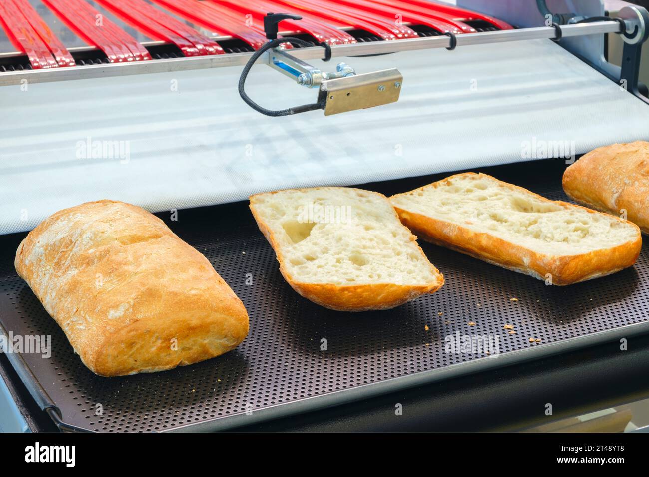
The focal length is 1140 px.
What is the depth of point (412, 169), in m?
1.148
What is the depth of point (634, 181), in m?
1.082
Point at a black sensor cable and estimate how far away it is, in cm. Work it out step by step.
Location: (256, 57)
Opposite edges: (259, 112), (301, 39)
Size in the image = sqrt((301 - 259)**2 + (112 - 39)**2) = 84 px
True size ~ 8.0 cm
Distance = focal length * true size / size in the image = 1140 * 8.0 / 84 = 108.6 cm
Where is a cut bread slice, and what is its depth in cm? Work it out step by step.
Location: (518, 229)
Opposite edges: (390, 198), (637, 256)
Size in the image = sqrt((637 - 390)**2 + (256 - 198)**2) = 254 px
True size ~ 23.4 cm
Distance = focal length * true size / size in the image = 1140 * 23.4 / 254 = 105.0 cm
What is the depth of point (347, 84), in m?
1.057
